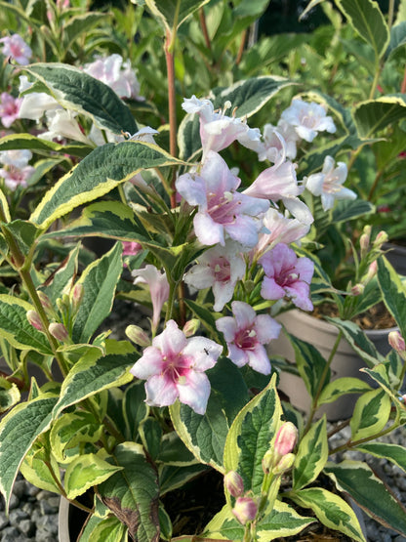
real length of the pale pink blossom at pixel 221,204? approx. 4.4 cm
gripper aperture needed for the white flower at pixel 330,184? approx. 3.5 cm
Depth to the pale pink blossom at pixel 221,204, please. approx. 37.2 cm
Which sits further from the lens, the green leaf at pixel 99,176 or the plant stem at pixel 171,104? the plant stem
